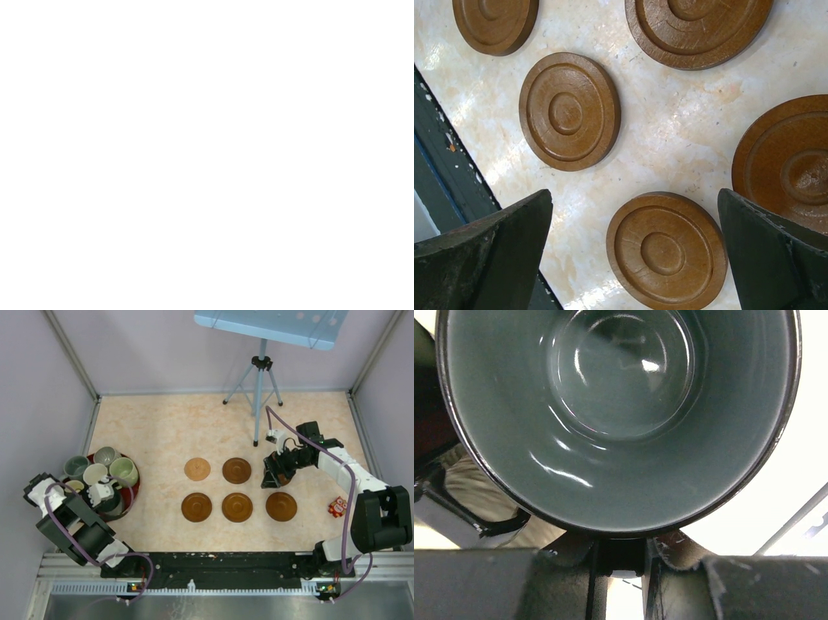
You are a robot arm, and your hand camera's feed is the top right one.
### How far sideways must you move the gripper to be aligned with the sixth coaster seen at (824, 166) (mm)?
right: 127

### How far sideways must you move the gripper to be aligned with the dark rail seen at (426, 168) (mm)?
left: 284

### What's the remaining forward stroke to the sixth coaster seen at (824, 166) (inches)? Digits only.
1.4

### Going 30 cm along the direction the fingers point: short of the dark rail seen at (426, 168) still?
no

